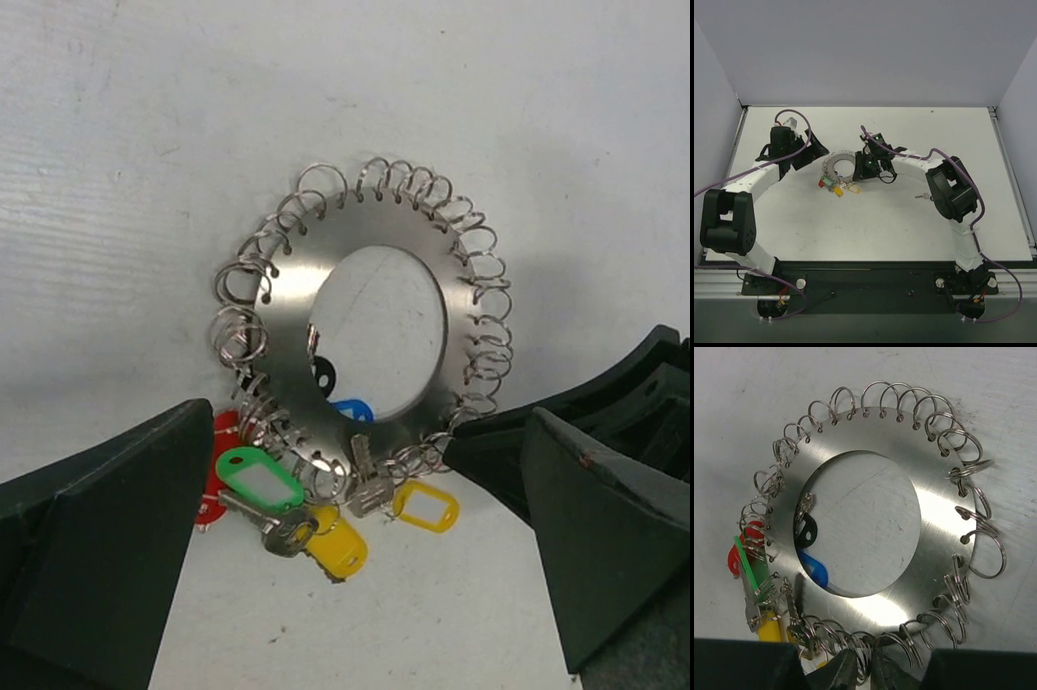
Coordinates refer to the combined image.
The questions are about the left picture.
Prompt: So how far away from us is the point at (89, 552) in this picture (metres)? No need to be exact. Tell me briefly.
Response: The scene depth at the point at (89, 552) is 0.09 m.

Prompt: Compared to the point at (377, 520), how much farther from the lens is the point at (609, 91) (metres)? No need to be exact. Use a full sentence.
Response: The depth gap between the point at (377, 520) and the farther point at (609, 91) is 0.07 m.

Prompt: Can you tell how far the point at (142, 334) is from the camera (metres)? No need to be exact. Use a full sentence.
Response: The range from the camera to the point at (142, 334) is 0.22 m.

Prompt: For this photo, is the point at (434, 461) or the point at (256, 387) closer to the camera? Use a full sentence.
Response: Of the point at (434, 461) and the point at (256, 387), the shallower in depth is the point at (256, 387).

